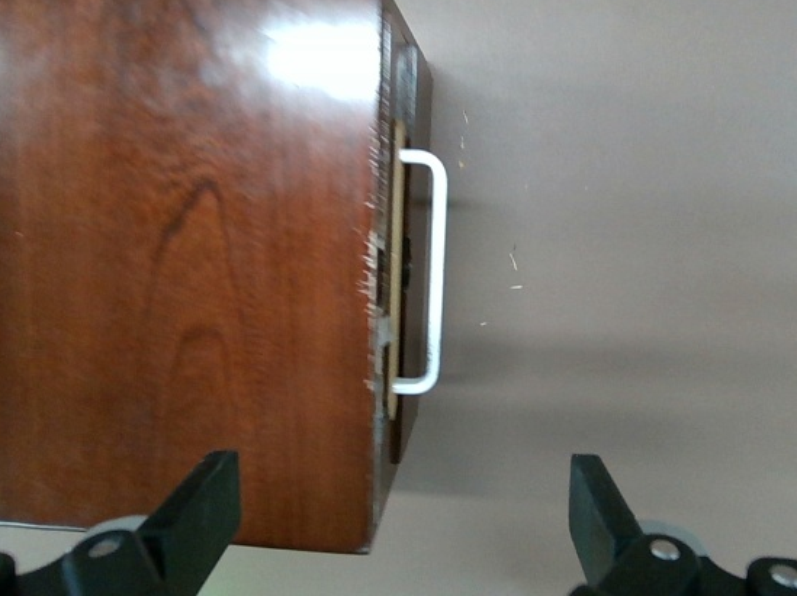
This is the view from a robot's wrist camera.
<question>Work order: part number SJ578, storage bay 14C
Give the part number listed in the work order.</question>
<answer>SJ578</answer>
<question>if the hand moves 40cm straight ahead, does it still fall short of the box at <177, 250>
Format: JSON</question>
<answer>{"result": false}</answer>
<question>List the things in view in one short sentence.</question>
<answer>A glossy reddish-brown wooden piece with a white handle, a pale surface with small splinter-like bits, and two black gripper fingers are in view.</answer>
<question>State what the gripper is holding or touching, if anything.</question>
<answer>Nothing</answer>
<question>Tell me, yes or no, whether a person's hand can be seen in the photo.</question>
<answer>No, there isn't one</answer>
